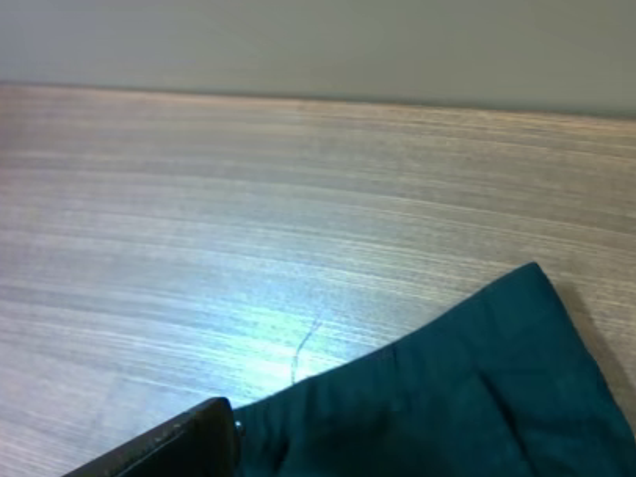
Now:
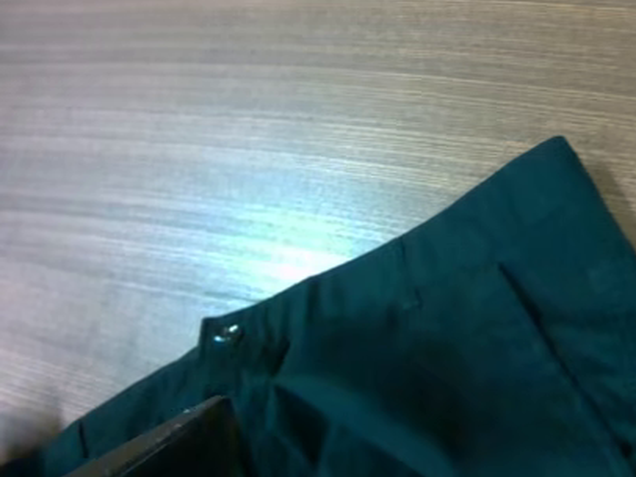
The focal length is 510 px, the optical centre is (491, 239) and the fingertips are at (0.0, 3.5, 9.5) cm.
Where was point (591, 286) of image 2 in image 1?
[558, 394]
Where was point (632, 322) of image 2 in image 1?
[592, 427]
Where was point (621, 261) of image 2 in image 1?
[583, 371]
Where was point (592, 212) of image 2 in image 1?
[561, 328]
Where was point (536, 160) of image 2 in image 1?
[515, 281]
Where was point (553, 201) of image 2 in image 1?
[528, 317]
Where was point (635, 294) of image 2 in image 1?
[595, 401]
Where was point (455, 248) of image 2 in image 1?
[441, 356]
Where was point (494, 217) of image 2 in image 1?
[477, 329]
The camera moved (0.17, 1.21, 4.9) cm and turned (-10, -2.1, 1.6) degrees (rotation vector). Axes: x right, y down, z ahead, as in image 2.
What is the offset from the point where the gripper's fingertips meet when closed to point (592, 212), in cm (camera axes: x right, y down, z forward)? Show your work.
In image 1: (561, 328)
Lens distortion: small
Without the rotation = (561, 328) rotated by (10, 2.1, -1.6) degrees = (580, 236)
Shift in y = 236 - 212 = 24 px
Pixels from centre = 236 - 239 = -3 px
Depth = (focal length * move down - pixels from centre * move ahead) / shift = (510 * 1.21 - (-3) * 4.9) / 24 = (617.1 - (-14.7)) / 24 = 631.8 / 24 = 26.3 cm
Right of the camera = (x - centre x) * depth / focal length = (592 - 491) * 26.3 / 510 = 5.2 cm
Down from the camera = (y - centre y) * depth / focal length = (212 - 239) * 26.3 / 510 = -1.4 cm
Offset = (right, down, depth) - fingertips = (5.2, -1.4, 26.3) - (0.0, 3.5, 9.5) = (5.2, -4.9, 16.8) cm
Between the fingers? no
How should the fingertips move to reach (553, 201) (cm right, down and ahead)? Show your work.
In image 1: (528, 317)
Lens distortion: small
Without the rotation = (528, 317) rotated by (10, 2.1, -1.6) degrees = (547, 226)
Shift in y = 226 - 201 = 25 px
Pixels from centre = 226 - 239 = -13 px
Depth = (focal length * move down - pixels from centre * move ahead) / shift = (510 * 1.21 - (-13) * 4.9) / 25 = (617.1 - (-63.7)) / 25 = 680.8 / 25 = 27.2 cm
Right of the camera = (x - centre x) * depth / focal length = (553 - 491) * 27.2 / 510 = 3.3 cm
Down from the camera = (y - centre y) * depth / focal length = (201 - 239) * 27.2 / 510 = -2.0 cm
Offset = (right, down, depth) - fingertips = (3.3, -2.0, 27.2) - (0.0, 3.5, 9.5) = (3.3, -5.5, 17.7) cm
Between the fingers? no
